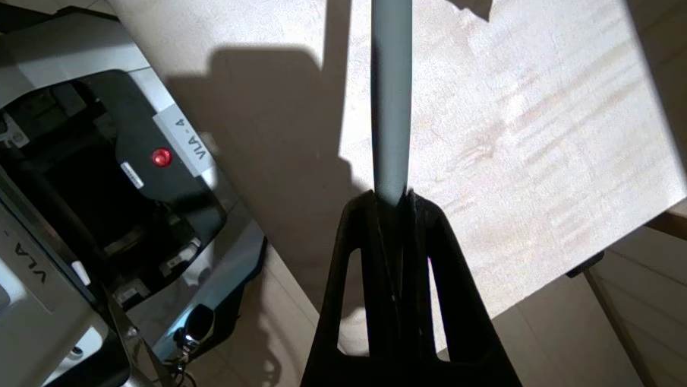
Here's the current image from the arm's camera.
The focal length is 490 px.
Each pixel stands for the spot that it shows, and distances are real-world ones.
- Euclidean pixel 510,103–pixel 581,21: 5.1 centimetres.
- Euclidean pixel 290,130–pixel 222,384: 99.9 centimetres.
- Euclidean pixel 191,134–pixel 207,277: 22.5 centimetres.
- pixel 290,130 depth: 22.8 centimetres.
- pixel 581,21 camera range: 23.8 centimetres.
- front-most of pixel 191,134, pixel 510,103: Pixel 510,103.
